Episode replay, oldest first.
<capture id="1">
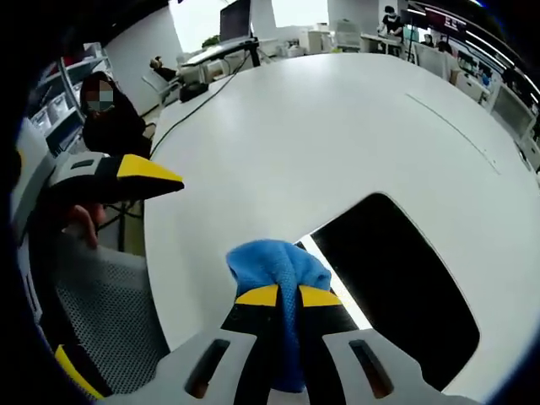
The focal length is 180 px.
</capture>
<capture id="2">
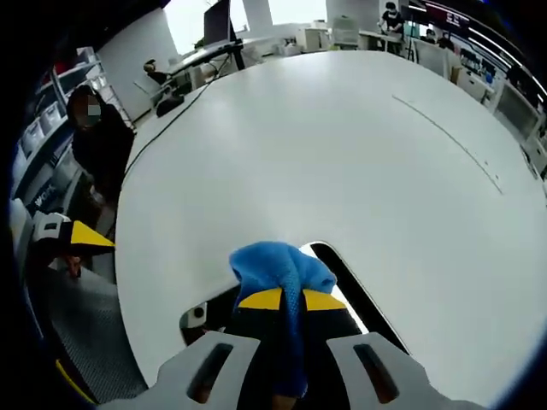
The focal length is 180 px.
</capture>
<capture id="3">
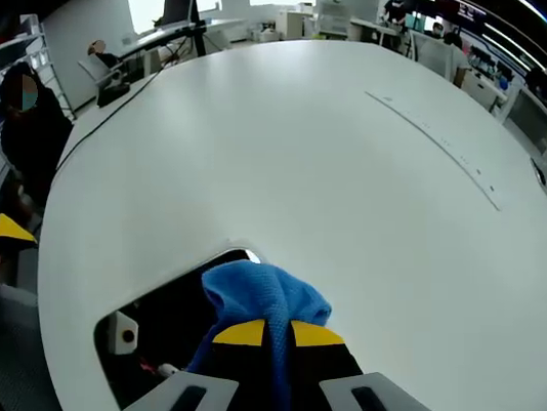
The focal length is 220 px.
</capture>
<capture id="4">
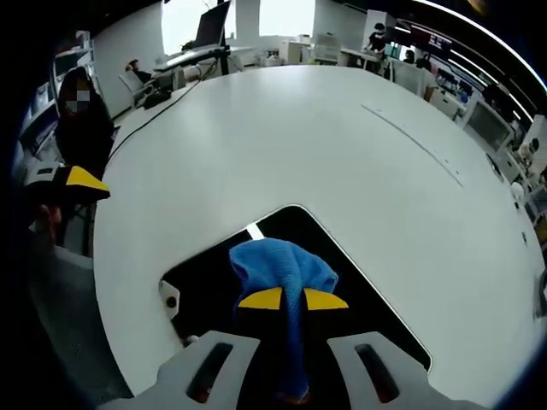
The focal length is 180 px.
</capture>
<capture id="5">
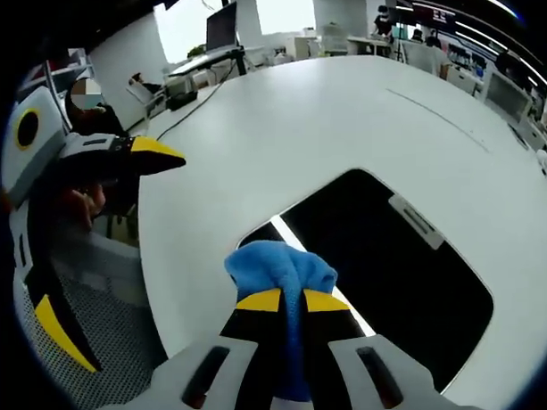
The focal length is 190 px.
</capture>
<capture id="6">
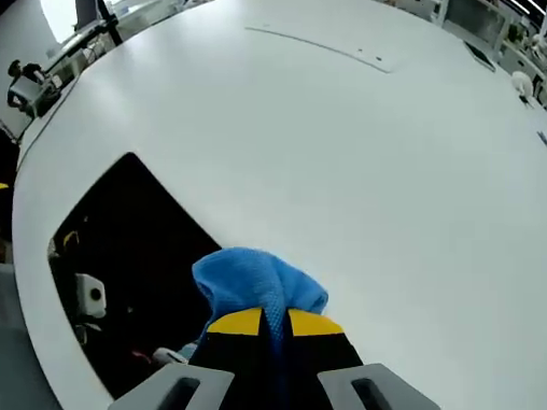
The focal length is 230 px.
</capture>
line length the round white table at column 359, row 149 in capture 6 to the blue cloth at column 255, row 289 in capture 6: 145 mm
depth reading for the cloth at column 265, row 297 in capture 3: 113 mm
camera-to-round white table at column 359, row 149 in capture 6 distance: 186 mm
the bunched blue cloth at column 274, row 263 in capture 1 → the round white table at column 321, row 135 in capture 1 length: 182 mm
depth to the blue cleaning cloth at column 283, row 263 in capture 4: 122 mm
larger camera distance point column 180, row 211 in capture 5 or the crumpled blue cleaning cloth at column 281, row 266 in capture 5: point column 180, row 211 in capture 5
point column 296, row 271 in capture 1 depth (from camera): 113 mm
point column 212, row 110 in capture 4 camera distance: 314 mm
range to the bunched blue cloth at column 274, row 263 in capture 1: 118 mm
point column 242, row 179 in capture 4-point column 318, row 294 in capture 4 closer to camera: point column 318, row 294 in capture 4
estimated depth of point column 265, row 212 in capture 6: 165 mm
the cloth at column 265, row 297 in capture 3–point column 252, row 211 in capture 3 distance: 83 mm
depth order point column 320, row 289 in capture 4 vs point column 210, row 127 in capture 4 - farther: point column 210, row 127 in capture 4
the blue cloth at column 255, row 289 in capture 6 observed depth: 116 mm
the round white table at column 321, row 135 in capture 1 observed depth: 224 mm
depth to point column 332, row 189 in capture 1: 177 mm
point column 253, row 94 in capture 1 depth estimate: 341 mm
